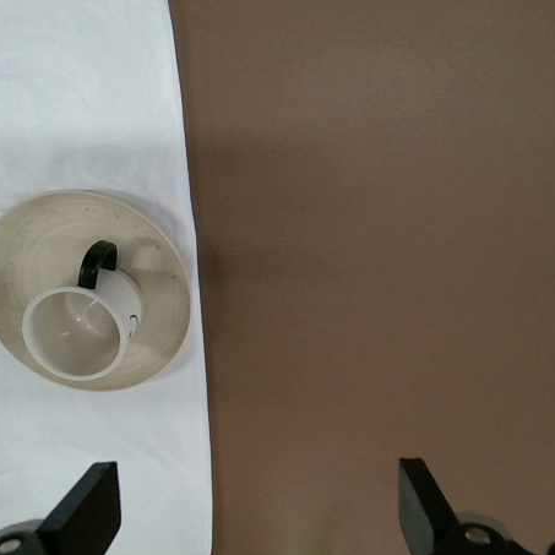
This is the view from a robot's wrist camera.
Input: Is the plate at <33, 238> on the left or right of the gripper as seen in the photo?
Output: Left
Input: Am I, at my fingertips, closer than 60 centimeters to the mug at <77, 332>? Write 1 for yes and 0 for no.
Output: 1
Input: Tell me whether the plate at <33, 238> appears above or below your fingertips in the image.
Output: Above
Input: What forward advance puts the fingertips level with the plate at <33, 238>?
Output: 0.347 meters
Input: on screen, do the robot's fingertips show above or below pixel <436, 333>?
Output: Below
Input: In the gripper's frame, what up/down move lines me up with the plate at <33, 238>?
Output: 0.081 meters up
